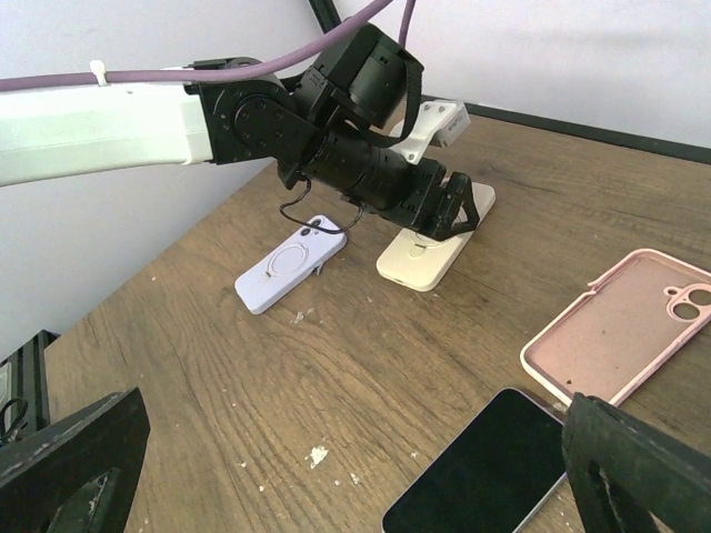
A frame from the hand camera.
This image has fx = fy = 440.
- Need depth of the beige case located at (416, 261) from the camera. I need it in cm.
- Somewhere near 46.5cm.
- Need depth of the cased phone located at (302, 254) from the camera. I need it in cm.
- Somewhere near 55.0cm.
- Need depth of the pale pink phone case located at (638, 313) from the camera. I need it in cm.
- Somewhere near 34.0cm.
